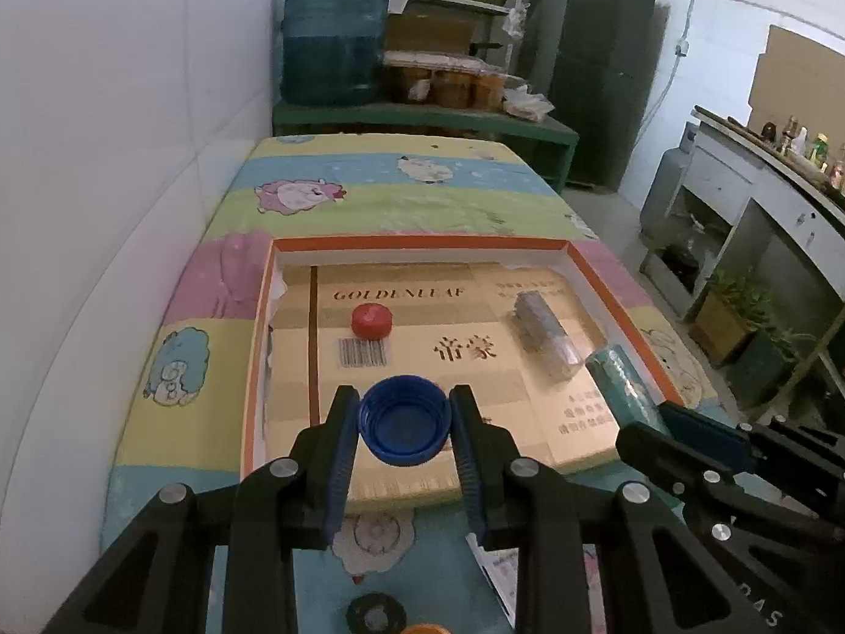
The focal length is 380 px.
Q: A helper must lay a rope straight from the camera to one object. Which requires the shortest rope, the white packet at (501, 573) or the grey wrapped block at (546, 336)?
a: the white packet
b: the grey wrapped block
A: a: the white packet
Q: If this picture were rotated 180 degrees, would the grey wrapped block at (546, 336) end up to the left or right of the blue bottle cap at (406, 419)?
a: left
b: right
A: a: left
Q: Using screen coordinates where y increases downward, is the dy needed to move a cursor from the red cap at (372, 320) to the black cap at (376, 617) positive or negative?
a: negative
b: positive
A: b: positive
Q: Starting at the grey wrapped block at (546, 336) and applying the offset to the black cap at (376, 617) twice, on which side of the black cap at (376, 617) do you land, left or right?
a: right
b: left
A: b: left
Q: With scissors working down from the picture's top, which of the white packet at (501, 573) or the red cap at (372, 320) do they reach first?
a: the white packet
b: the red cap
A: b: the red cap
